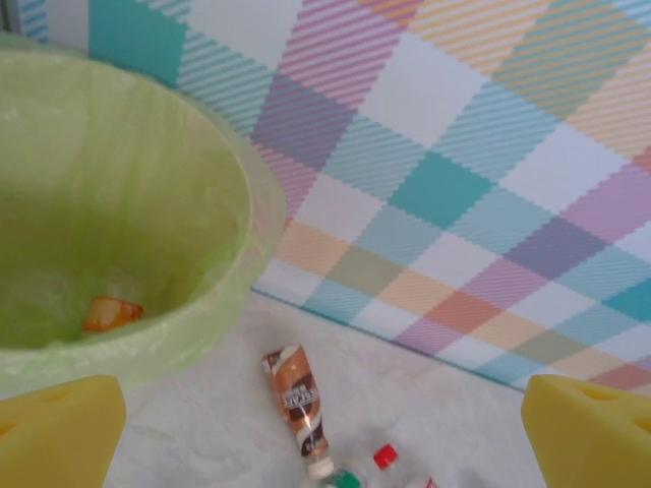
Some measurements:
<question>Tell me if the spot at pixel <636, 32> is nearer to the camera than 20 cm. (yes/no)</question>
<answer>No.</answer>
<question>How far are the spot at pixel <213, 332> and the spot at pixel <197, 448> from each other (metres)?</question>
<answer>0.301 m.</answer>
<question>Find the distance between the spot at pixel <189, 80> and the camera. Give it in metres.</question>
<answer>0.399 m.</answer>
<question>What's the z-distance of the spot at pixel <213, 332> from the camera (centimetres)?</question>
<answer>25.0 cm.</answer>
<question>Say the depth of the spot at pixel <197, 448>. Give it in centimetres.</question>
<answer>47.2 cm.</answer>
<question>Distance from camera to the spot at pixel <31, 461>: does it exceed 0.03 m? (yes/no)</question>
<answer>Yes.</answer>
